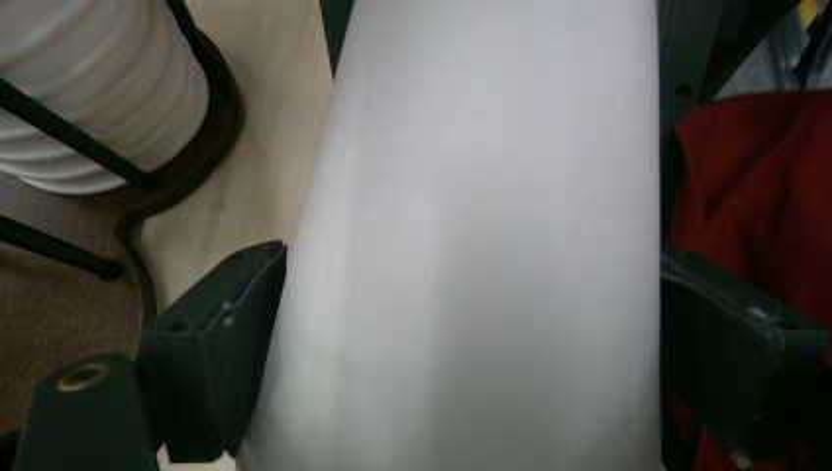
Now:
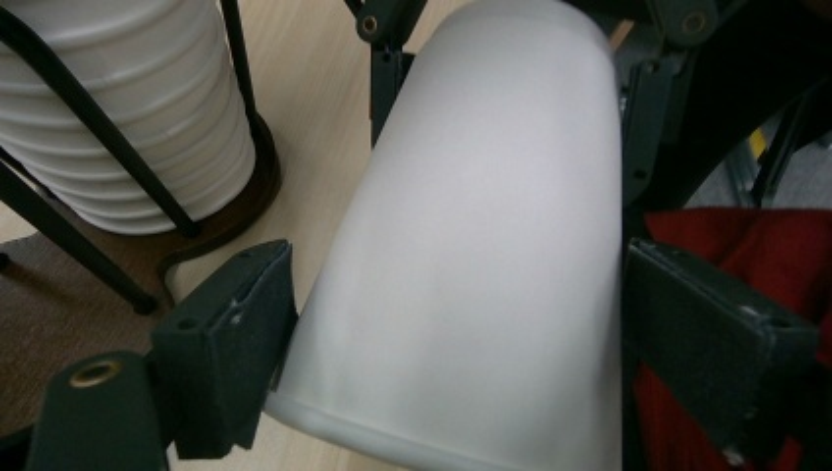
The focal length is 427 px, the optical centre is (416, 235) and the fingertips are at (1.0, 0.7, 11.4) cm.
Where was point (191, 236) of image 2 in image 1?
[148, 190]
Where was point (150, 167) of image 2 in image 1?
[68, 120]
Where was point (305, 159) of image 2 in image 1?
[269, 85]
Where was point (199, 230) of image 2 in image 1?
[156, 182]
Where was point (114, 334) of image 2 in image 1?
[82, 304]
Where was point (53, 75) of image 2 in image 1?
out of view
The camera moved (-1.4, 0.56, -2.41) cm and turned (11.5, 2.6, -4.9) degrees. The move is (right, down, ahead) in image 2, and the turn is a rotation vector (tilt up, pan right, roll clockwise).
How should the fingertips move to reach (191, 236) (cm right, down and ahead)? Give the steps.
Same point in image 1: (148, 190)
Lens distortion: small
With the camera's turn undone = (148, 190) rotated by (-11.5, -2.6, 4.9) degrees = (123, 252)
Disparity in x = 123 - 191 = -68 px
Pixels from centre = 123 - 416 = -293 px
Depth = (focal length · move right - pixels from centre · move ahead) / disparity = (427 · (-1.4) - (-293) · (-2.41)) / (-68) = (-597.8 - 706.13) / (-68) = -1303.93 / (-68) = 19.2 cm
Right of the camera = (x - centre x) · depth / focal length = (191 - 416) · 19.2 / 427 = -10.1 cm
Down from the camera = (y - centre y) · depth / focal length = (236 - 235) · 19.2 / 427 = 0.0 cm
Offset = (right, down, depth) - fingertips = (-10.1, 0.0, 19.2) - (1.0, 0.7, 11.4) = (-11.1, -0.7, 7.8) cm
Would the fingertips close on that exact spot? no
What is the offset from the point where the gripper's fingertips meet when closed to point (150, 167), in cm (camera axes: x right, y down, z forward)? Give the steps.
Same point in image 1: (68, 120)
Lens distortion: small
With the camera's turn undone = (68, 120) rotated by (-11.5, -2.6, 4.9) degrees = (57, 176)
Disparity in x = 57 - 150 = -93 px
Pixels from centre = 57 - 416 = -359 px
Depth = (focal length · move right - pixels from centre · move ahead) / disparity = (427 · (-1.4) - (-359) · (-2.41)) / (-93) = (-597.8 - 865.19) / (-93) = -1462.99 / (-93) = 15.7 cm
Right of the camera = (x - centre x) · depth / focal length = (150 - 416) · 15.7 / 427 = -9.8 cm
Down from the camera = (y - centre y) · depth / focal length = (167 - 235) · 15.7 / 427 = -2.5 cm
Offset = (right, down, depth) - fingertips = (-9.8, -2.5, 15.7) - (1.0, 0.7, 11.4) = (-10.8, -3.2, 4.3) cm
Would the fingertips close on that exact spot? no
